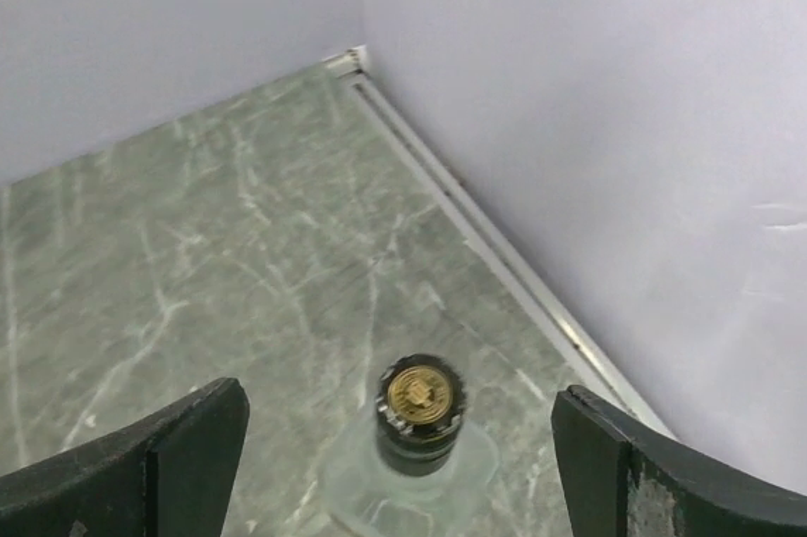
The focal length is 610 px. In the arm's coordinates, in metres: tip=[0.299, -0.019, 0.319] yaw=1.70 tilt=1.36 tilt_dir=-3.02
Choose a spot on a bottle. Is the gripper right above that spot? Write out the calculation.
Bottle: pixel (409, 465)
Where the gripper would land: (397, 449)
Offset right in the image ~ 0.004 m
Offset up in the image ~ 0.001 m
Image right, in the arm's axes = (cos(yaw), sin(yaw)) = (cos(1.70), sin(1.70)) = (-0.129, 0.992)
Image up, in the arm's axes = (-sin(yaw), cos(yaw)) = (-0.992, -0.129)
Move = offset right * image right + offset up * image up = 0.004 * (-0.129, 0.992) + 0.001 * (-0.992, -0.129) = (-0.002, 0.004) m
Target = tip + move = (0.299, -0.019) + (-0.002, 0.004) = (0.297, -0.015) m
Distance to move = sqrt((-0.002)**2 + 0.004**2) = 0.004 m
Lined up (within 0.02 m)? 0.004 < 0.02, so yes
